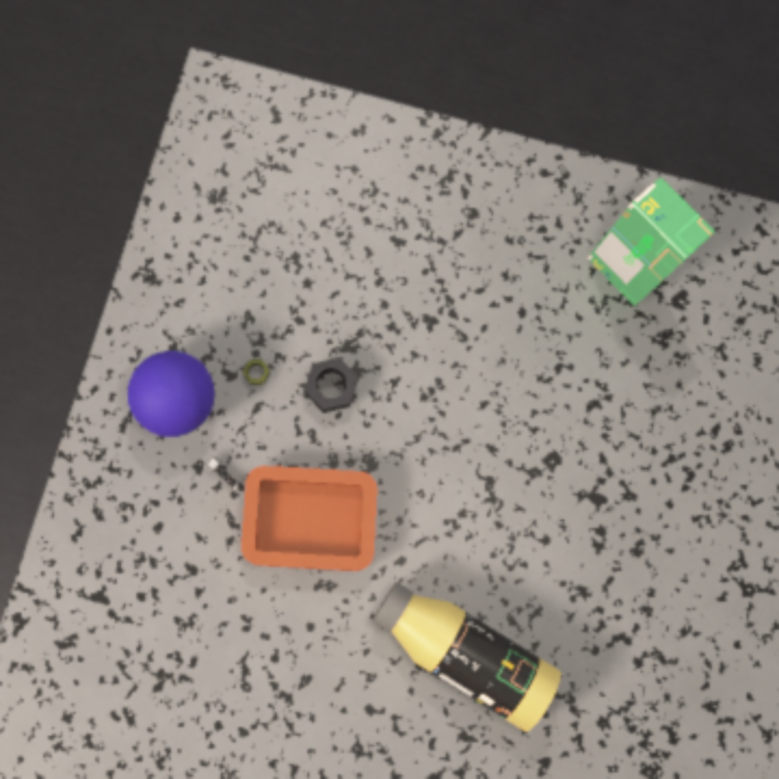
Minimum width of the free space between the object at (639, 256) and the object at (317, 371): 183 mm
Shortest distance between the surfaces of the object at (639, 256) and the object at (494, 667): 241 mm
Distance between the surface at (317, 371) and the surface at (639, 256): 220 mm
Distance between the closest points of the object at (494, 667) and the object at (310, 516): 20 mm
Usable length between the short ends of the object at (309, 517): 68 mm
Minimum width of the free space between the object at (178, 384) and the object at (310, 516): 44 mm
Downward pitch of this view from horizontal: 79 degrees
